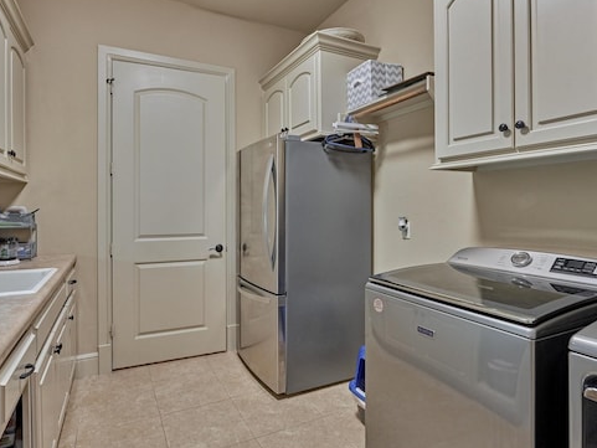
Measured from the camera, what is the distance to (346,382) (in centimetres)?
262

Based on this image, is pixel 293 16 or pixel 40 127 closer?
pixel 40 127

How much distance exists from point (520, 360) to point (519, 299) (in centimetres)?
24

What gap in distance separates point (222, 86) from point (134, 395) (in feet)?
7.94

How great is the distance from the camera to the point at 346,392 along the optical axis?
8.28 feet

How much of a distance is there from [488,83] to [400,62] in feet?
3.58

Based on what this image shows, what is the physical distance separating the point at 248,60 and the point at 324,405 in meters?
2.77

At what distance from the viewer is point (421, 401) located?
1.37 meters

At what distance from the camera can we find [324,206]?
249 centimetres

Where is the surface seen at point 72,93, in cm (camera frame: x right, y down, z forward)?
(-164, -95, 256)

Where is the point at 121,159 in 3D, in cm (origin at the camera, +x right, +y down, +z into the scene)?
(-135, -49, 271)

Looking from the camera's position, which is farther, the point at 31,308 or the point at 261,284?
the point at 261,284

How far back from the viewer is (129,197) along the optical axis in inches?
108

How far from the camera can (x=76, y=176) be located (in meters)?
2.59

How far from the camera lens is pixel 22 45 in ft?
7.42

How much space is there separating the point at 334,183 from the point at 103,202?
170 cm

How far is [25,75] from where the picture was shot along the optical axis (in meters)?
2.37

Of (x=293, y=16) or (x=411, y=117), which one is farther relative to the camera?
(x=293, y=16)

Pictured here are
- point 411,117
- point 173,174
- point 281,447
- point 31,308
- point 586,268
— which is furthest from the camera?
point 173,174

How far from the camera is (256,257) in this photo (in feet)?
8.75

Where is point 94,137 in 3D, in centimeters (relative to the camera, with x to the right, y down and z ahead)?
(-151, -65, 264)

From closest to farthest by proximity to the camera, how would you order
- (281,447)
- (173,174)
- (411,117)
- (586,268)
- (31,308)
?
1. (31,308)
2. (586,268)
3. (281,447)
4. (411,117)
5. (173,174)

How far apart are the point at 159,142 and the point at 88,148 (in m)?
0.50
